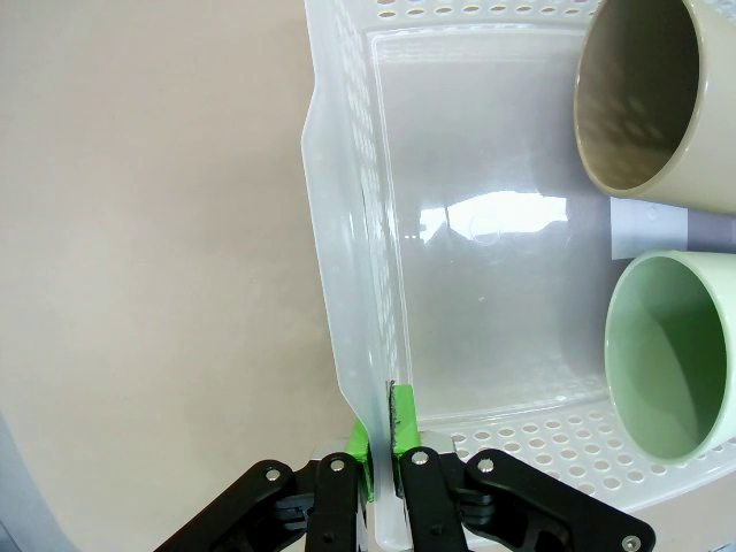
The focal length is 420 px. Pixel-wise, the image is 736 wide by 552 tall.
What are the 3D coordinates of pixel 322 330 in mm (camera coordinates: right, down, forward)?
(-23, 25, 211)

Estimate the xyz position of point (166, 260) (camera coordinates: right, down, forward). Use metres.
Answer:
(-0.112, -0.012, 0.213)

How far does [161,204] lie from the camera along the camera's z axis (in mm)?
206

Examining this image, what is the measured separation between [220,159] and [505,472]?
0.186 meters

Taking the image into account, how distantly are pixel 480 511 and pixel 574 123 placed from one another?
0.160 m

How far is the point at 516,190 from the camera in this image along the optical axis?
18.2 cm

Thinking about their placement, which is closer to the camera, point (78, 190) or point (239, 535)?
point (239, 535)

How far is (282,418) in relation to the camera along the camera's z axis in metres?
0.227

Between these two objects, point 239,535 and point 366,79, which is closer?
point 239,535

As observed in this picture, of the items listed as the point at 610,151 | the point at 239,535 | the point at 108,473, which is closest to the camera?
the point at 239,535

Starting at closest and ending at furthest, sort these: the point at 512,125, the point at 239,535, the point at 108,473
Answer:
the point at 239,535 < the point at 512,125 < the point at 108,473

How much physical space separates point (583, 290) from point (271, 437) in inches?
7.54

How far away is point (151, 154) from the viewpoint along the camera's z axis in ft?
0.655

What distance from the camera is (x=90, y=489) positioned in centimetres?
27.9

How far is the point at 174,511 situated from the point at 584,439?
11.41 inches

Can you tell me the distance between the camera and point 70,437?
0.265 m

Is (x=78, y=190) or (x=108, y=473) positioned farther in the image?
(x=108, y=473)

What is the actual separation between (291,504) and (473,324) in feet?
0.431

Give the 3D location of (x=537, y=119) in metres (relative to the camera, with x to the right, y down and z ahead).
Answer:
(0.079, -0.076, 0.172)

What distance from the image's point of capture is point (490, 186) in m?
0.183

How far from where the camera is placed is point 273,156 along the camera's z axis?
0.192 m

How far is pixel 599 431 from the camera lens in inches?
7.24

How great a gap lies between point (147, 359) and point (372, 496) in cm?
18.0
